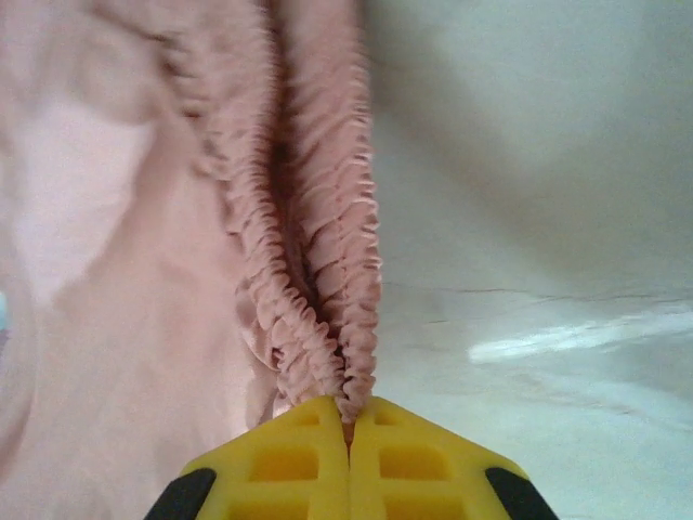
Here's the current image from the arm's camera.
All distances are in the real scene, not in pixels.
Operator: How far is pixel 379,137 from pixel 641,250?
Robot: approx. 7.1 centimeters
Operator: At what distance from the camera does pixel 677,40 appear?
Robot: approx. 7.8 centimeters
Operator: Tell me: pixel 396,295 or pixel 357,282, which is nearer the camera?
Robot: pixel 357,282
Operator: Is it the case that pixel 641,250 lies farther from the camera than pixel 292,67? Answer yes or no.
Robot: no
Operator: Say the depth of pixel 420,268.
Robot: approx. 13.2 centimeters
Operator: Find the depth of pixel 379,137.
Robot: approx. 12.2 centimeters
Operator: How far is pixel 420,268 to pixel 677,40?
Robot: approx. 7.8 centimeters
